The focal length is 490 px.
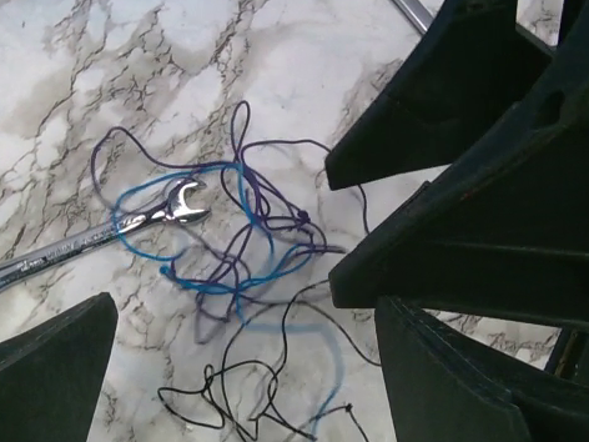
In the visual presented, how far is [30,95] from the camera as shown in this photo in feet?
0.931

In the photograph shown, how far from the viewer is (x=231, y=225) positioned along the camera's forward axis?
0.295m

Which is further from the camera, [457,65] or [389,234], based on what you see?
[457,65]

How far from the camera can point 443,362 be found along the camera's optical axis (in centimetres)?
9.6

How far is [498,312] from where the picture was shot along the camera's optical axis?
0.469 ft

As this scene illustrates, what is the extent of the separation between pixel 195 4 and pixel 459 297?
28.7cm

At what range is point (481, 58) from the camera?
7.46 inches

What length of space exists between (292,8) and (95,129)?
0.175 meters

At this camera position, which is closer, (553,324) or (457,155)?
(553,324)

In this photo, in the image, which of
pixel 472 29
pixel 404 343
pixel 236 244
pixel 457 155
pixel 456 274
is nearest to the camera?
pixel 404 343

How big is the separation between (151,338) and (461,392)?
0.665 ft

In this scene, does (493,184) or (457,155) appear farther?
(457,155)

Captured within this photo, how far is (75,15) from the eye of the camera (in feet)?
1.024

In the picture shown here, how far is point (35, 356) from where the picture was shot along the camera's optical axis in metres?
0.093

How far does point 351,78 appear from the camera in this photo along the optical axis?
364mm

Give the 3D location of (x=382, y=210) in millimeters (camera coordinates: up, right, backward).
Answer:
(7, 58, -332)

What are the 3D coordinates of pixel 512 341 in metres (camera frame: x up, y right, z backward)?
(-0.081, 0.145, -0.328)

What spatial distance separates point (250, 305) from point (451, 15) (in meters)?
0.177

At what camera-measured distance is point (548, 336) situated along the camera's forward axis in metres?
0.338

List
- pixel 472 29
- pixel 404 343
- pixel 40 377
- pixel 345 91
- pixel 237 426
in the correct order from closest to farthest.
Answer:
pixel 40 377
pixel 404 343
pixel 472 29
pixel 237 426
pixel 345 91

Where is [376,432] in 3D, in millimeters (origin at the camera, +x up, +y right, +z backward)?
(-122, 47, -277)

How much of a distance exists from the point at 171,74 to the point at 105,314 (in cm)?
22.1

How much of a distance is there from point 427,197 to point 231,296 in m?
0.169
